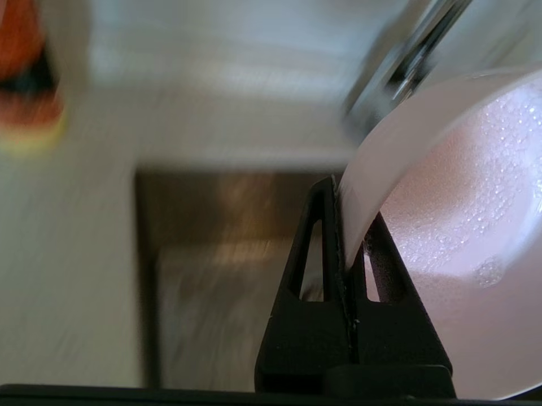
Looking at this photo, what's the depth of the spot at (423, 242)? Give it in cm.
18
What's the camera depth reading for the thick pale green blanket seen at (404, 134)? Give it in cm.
Not found
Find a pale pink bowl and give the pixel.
(502, 225)
